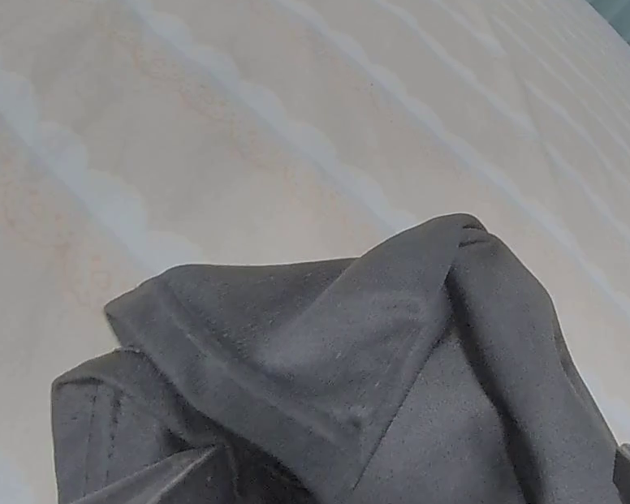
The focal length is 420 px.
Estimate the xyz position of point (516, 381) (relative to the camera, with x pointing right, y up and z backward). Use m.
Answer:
(0.070, -0.047, -0.135)

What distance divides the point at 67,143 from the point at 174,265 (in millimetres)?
57

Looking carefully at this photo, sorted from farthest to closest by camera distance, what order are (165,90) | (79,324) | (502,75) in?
1. (502,75)
2. (165,90)
3. (79,324)

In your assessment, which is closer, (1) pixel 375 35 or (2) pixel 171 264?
(2) pixel 171 264

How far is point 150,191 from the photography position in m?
0.137

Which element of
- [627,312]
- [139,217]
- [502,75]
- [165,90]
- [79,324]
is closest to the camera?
[79,324]

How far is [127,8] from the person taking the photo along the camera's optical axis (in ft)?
0.562

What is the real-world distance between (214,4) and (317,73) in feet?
0.209

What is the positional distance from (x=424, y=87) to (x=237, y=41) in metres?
0.108

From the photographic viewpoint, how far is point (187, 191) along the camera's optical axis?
14.1cm

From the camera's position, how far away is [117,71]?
0.154 meters

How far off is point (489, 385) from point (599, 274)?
13.2cm

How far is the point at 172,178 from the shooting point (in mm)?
142

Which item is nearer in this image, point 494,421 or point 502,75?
point 494,421

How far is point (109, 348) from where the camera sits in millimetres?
110

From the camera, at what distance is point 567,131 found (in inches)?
11.44

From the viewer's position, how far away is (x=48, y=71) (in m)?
0.142

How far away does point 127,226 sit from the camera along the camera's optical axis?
12.8 centimetres

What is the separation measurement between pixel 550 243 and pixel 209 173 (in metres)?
0.173

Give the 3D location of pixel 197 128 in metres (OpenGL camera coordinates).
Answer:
(-0.044, 0.045, -0.155)

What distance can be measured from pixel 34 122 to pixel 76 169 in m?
0.026

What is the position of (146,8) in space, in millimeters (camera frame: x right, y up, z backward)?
(-81, 108, -176)

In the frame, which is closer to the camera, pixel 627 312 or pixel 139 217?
pixel 139 217
